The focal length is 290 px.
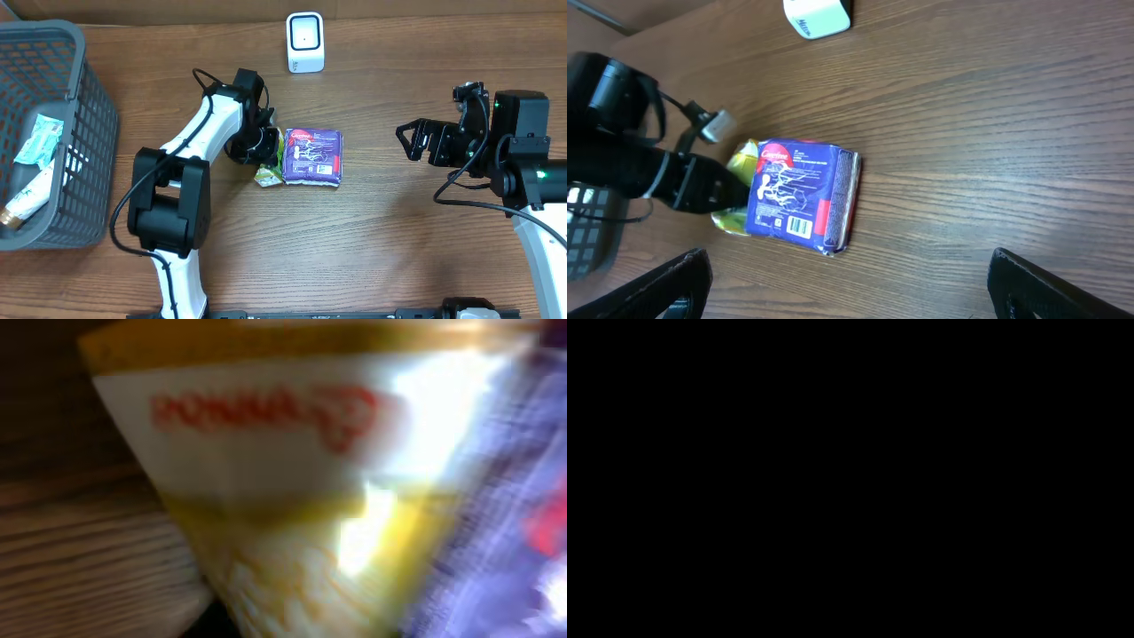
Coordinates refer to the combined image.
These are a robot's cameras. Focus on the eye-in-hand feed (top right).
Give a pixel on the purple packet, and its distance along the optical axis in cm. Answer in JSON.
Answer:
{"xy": [799, 195], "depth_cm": 32.8}

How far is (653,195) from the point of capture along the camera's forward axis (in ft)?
1.039

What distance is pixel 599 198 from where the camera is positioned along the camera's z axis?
21.77 inches

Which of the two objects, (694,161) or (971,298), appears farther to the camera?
(694,161)

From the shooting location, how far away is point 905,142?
1.134 feet

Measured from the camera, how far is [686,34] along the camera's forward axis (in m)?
0.658

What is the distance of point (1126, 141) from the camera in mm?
249

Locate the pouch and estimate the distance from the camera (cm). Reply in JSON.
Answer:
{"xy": [741, 163], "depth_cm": 39.6}

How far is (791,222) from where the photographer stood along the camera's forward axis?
32.7 cm

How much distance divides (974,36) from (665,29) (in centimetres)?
73.4

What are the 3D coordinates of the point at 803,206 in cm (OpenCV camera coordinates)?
(-5.0, 5.4, 32.3)

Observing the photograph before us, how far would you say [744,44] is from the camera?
1.777 ft

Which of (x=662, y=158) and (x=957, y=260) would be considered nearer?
(x=957, y=260)

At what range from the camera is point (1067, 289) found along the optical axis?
6.5 cm

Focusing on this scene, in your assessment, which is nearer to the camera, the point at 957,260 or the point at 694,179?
the point at 957,260

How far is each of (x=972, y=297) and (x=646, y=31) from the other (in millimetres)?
953

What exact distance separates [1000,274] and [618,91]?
340 mm

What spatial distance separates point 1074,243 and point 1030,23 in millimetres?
229

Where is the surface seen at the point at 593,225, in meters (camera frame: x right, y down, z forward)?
(-0.486, 0.129, 0.543)
